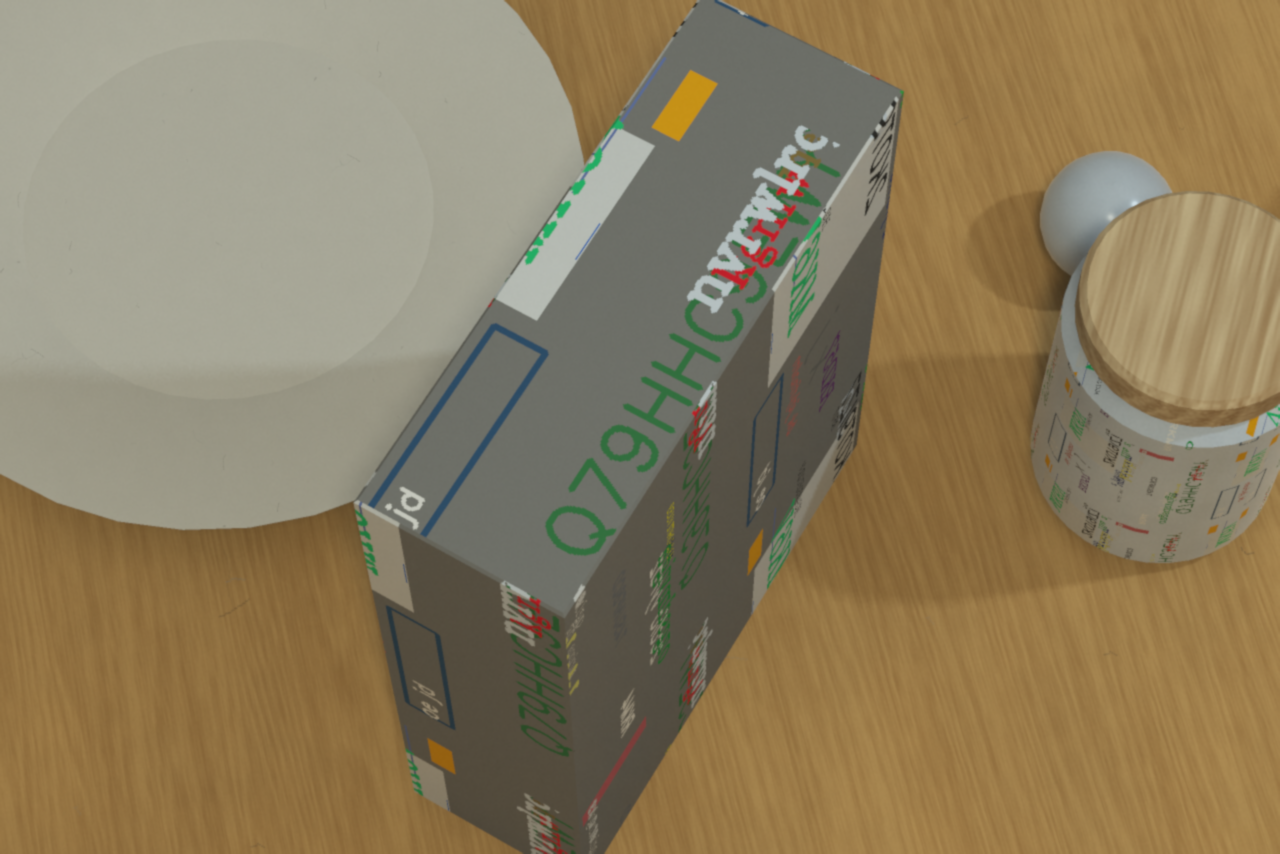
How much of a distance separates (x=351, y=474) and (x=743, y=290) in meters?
0.234

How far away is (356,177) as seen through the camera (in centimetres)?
104.0

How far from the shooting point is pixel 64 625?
979 mm

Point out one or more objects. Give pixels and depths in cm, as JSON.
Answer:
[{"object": "jar", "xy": [1166, 380], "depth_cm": 89.0}, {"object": "box", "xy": [633, 434], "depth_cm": 76.9}]

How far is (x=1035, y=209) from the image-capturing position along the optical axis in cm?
103.9

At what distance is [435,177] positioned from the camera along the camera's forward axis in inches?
40.93

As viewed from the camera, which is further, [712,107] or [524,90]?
[524,90]

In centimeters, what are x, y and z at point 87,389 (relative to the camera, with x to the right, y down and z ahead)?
(-17.3, -1.2, 100.4)

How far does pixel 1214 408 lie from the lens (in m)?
0.888

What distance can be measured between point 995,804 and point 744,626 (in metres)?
0.093

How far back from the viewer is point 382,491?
0.763 meters

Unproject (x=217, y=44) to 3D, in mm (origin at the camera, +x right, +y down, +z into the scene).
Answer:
(-140, -126, 1062)

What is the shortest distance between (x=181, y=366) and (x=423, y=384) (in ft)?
0.256

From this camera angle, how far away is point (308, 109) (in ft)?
3.449

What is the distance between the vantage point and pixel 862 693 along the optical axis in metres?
0.968

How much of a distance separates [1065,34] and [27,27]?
343 mm

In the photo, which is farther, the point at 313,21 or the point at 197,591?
the point at 313,21
